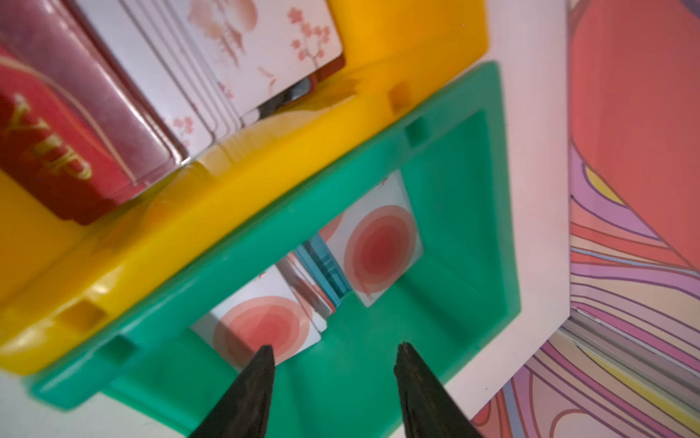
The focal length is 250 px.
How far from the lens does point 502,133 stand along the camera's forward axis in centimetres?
8.3

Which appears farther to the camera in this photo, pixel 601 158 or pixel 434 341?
pixel 601 158

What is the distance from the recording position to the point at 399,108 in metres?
0.068

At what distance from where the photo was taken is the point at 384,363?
13.2cm

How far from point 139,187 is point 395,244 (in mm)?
132

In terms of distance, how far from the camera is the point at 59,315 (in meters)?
0.051

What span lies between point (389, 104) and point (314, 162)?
2.5cm

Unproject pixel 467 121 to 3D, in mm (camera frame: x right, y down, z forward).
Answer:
(44, -31, 84)

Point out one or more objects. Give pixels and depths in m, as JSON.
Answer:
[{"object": "dark red VIP card", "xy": [49, 159], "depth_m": 0.091}, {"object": "yellow bin", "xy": [265, 181], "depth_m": 0.060}, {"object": "green bin", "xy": [454, 181], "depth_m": 0.106}]

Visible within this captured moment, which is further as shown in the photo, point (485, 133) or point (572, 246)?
point (572, 246)

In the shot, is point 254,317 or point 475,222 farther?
point 254,317

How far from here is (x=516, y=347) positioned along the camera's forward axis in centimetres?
32.9

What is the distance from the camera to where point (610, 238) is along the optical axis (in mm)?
293

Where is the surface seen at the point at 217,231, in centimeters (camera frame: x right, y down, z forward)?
(-2.8, 0.3, 5.9)

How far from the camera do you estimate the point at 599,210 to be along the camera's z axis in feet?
0.936

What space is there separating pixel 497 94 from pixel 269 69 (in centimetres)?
8.7

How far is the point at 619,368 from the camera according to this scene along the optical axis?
13.89 inches
